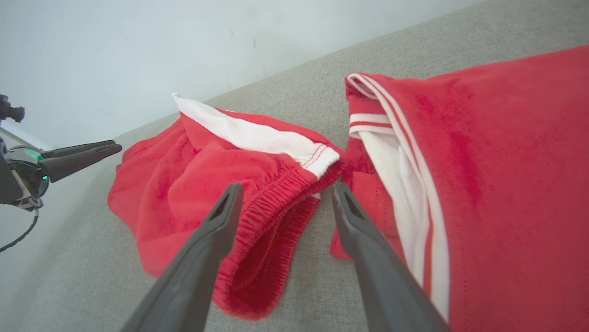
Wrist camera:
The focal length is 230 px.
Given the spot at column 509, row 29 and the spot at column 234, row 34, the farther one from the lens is the spot at column 234, row 34.
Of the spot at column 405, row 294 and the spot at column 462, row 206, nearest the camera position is the spot at column 405, row 294.
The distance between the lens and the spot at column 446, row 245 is 92 millimeters.
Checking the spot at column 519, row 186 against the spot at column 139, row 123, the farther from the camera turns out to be the spot at column 139, row 123.
